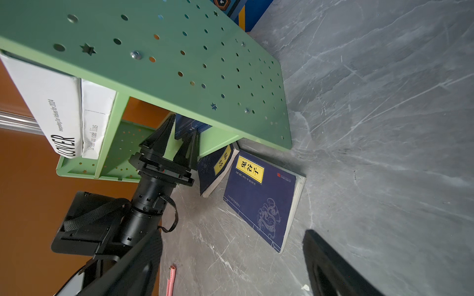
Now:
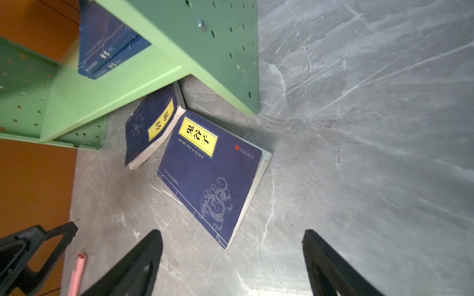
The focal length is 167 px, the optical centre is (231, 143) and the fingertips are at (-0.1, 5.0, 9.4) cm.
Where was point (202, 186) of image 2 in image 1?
[257, 205]
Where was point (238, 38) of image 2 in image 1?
[269, 104]
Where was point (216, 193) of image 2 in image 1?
[268, 210]
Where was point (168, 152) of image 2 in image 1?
[229, 182]
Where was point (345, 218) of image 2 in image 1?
[367, 222]
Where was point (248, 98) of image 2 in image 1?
[282, 139]
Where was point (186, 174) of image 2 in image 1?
[244, 197]
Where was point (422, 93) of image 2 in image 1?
[409, 123]
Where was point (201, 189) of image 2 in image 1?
[256, 208]
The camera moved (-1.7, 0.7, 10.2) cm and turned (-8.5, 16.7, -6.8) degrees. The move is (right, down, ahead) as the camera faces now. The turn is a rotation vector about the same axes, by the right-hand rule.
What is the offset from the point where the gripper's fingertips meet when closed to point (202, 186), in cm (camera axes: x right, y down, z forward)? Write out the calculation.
Match in image 1: (257, 205)
Lens distortion: small
Without the rotation = (257, 205) rotated by (8.5, -16.7, 6.8) degrees = (202, 178)
Parallax in y = 178 - 186 = -8 px, too small to triangulate
Depth ≈ 24.9 cm
Right of the camera ≈ -4.3 cm
Down from the camera ≈ 6.0 cm
From the fingertips = (right, down, depth) - fingertips = (-4.3, 6.0, 24.9) - (-0.1, 5.0, 9.4) = (-4.2, 1.0, 15.5) cm
Would closing now pinch that exact spot? no
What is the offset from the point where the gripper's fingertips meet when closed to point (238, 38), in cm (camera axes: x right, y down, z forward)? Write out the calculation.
Match in image 1: (269, 104)
Lens distortion: small
Without the rotation = (269, 104) rotated by (8.5, -16.7, 6.8) degrees = (226, 80)
Parallax in y = 80 - 38 = 42 px
Pixels from centre = 80 - 143 = -63 px
Depth = (focal length × move down - pixels from centre × move ahead) / parallax = (167 × 0.7 - (-63) × 10.2) / 42 = (116.9 - (-642.6)) / 42 = 759.5 / 42 = 18.1 cm
Right of the camera ≈ 0.7 cm
Down from the camera ≈ -10.7 cm
From the fingertips = (right, down, depth) - fingertips = (0.7, -10.7, 18.1) - (-0.1, 5.0, 9.4) = (0.8, -15.7, 8.7) cm
Would closing now pinch that exact spot? no
